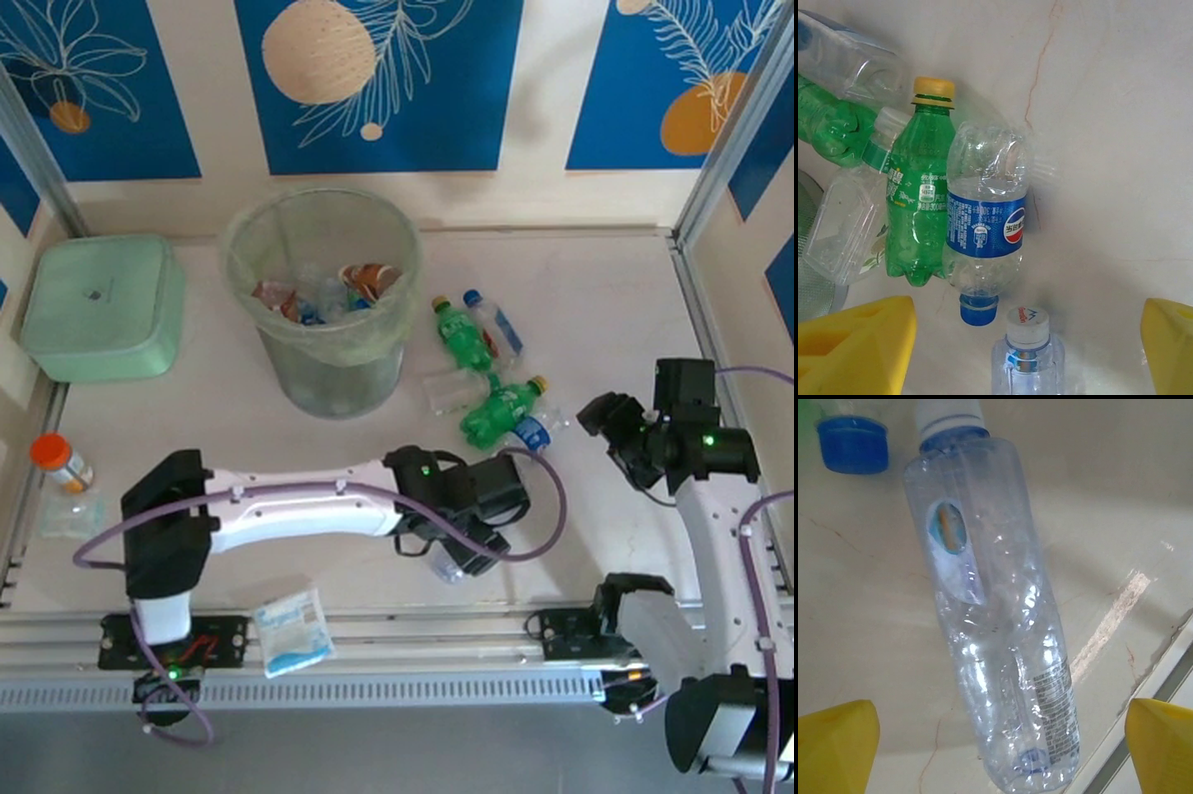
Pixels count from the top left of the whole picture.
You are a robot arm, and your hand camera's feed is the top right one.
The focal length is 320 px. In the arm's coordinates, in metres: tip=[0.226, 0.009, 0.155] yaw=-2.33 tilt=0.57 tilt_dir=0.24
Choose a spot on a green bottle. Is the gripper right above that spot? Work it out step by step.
Green bottle: at (919, 206)
Spot straight below the gripper: (1129, 216)
Offset right in the picture ≈ -0.139 m
Offset up in the picture ≈ 0.002 m
Picture right, in the arm's axes = (cos(yaw), sin(yaw)) = (cos(-2.33), sin(-2.33)) = (-0.688, -0.725)
Picture up, in the arm's axes = (-sin(yaw), cos(yaw)) = (0.725, -0.688)
Move = offset right * picture right + offset up * picture up = -0.139 * (-0.688, -0.725) + 0.002 * (0.725, -0.688) = (0.097, 0.099) m
Target = tip + move = (0.226, 0.009) + (0.097, 0.099) = (0.323, 0.108) m
Distance to move = sqrt(0.097^2 + 0.099^2) = 0.139 m
Lined up (within 0.02 m)? 0.139 >= 0.02, so no
